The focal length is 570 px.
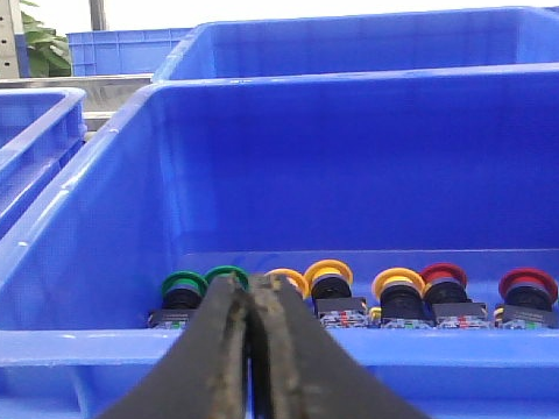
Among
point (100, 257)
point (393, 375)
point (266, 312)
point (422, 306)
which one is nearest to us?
point (266, 312)

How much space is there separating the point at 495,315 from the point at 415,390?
0.25 m

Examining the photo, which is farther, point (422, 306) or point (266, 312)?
point (422, 306)

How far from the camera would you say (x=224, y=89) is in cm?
45.6

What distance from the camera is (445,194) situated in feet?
1.62

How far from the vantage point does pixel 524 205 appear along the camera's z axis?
50.0 centimetres

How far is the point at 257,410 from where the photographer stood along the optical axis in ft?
0.33

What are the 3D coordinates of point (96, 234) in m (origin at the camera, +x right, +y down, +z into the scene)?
(-0.101, 0.014, 0.312)

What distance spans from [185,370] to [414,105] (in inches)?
16.08

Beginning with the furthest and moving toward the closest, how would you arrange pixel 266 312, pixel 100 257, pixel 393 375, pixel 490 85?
pixel 490 85 > pixel 100 257 > pixel 393 375 > pixel 266 312

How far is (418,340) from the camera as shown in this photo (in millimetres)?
176

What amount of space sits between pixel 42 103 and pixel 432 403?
0.39m

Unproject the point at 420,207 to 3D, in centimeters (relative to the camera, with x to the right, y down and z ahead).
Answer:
(12.1, -0.2, 50.0)

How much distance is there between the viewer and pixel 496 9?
73.3cm

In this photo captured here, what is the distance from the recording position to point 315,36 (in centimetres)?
74.0

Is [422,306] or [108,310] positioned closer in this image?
[108,310]

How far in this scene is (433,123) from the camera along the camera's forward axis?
0.46m

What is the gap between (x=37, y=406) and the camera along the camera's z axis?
186mm

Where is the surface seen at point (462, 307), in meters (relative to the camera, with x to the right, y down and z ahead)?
(0.125, 0.067, 0.407)

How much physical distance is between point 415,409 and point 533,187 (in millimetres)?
466

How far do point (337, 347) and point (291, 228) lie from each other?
0.43m

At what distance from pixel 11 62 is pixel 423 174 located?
111.6 cm
